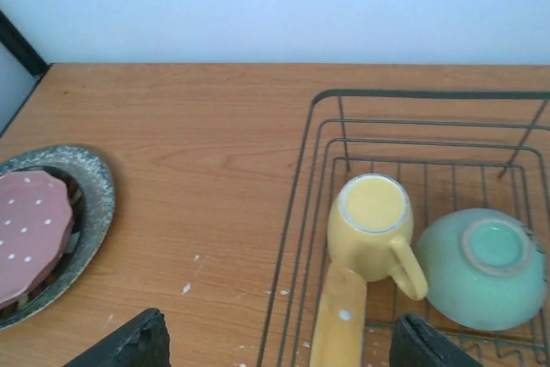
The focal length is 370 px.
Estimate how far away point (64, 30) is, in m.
0.658
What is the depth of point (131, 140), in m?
0.569
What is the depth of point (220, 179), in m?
0.502
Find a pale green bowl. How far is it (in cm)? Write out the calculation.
Location: (481, 260)
Edges: (468, 210), (500, 329)
Size in pixels = √((500 − 468)² + (329 − 210)²) = 123 px
Real size ≈ 10.7 cm
Depth = focal length × real size / size in pixels = 370 × 10.7 / 123 = 32.2 cm
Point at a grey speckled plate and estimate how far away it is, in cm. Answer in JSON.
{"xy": [78, 166], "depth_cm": 54.3}
